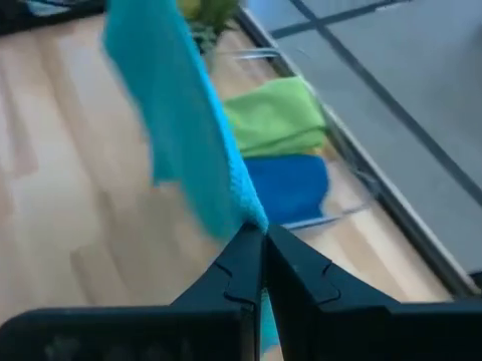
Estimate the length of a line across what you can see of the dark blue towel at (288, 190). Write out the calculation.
Real span ≈ 9.3 cm
Edges: (286, 155), (290, 222)
Apparent span = √((290 - 286)² + (222 - 155)²) = 67 px
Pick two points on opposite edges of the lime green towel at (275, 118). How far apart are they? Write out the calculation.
Real span ≈ 10.1 cm
Edges: (263, 85), (288, 153)
Apparent span = √((288 - 263)² + (153 - 85)²) = 72 px
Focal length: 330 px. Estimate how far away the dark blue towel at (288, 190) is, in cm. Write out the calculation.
Depth = focal length · real span / apparent span = 330 · 9.3 / 67 = 45.8 cm
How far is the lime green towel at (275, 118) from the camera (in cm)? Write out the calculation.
Depth = focal length · real span / apparent span = 330 · 10.1 / 72 = 46.3 cm
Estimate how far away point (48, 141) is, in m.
0.464
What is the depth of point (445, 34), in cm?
223.3
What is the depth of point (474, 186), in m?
1.663
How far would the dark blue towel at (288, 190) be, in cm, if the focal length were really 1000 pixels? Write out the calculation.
Depth = focal length · real span / apparent span = 1000 · 9.3 / 67 = 138.8 cm
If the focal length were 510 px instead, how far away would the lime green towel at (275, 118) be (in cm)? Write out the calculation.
Depth = focal length · real span / apparent span = 510 · 10.1 / 72 = 71.5 cm
